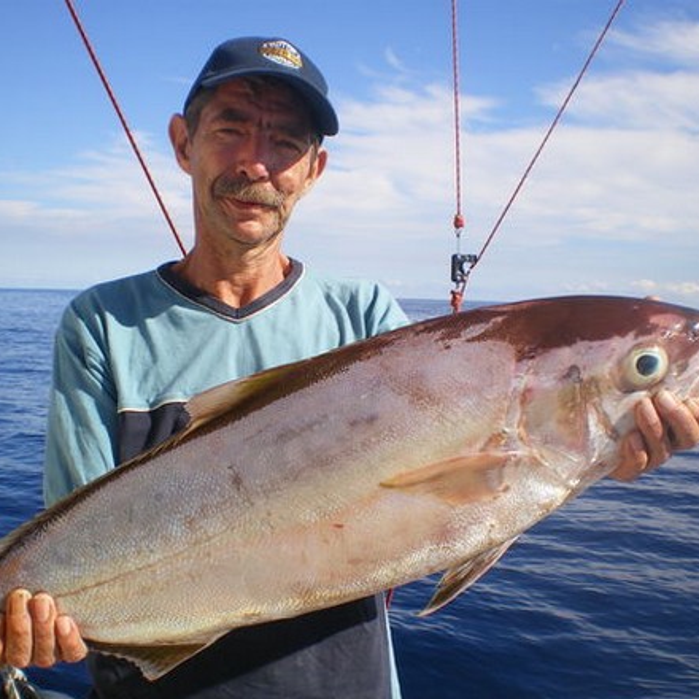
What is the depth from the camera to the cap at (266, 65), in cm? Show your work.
Edge pixels: (186, 97), (339, 127)
Real size parallel to the image plane ~ 17.9 cm
Size in pixels = sqrt((339 - 186)**2 + (127 - 97)**2) = 156 px
Focal length ~ 1040 px
Distance from the camera = focal length * real size / size in pixels = 1040 * 17.9 / 156 = 119.3 cm
